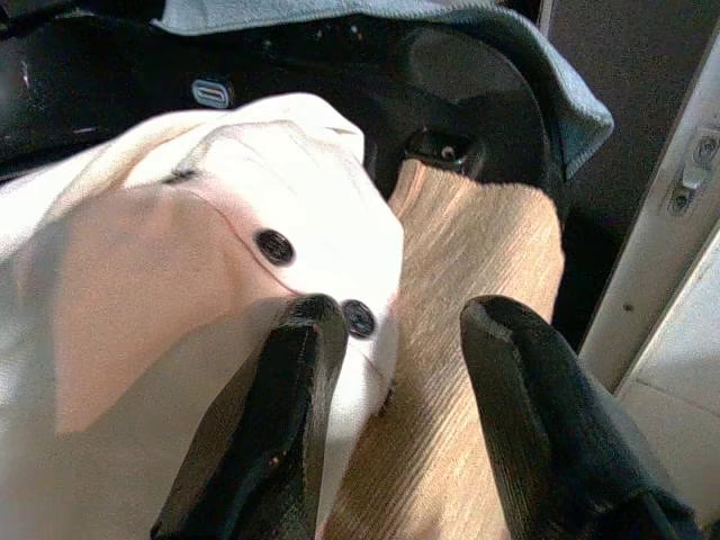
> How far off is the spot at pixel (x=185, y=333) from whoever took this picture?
around 98 millimetres
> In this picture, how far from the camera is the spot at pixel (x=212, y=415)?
around 68 millimetres
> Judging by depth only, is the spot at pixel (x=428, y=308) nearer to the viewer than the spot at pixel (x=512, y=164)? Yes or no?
yes
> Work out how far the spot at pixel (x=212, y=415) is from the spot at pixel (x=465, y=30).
around 201 millimetres
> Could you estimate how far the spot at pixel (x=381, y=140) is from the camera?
around 238 millimetres
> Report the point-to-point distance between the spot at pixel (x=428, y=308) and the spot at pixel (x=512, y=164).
around 93 millimetres
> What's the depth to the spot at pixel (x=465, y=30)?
around 204 millimetres
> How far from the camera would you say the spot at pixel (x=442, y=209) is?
around 201 millimetres
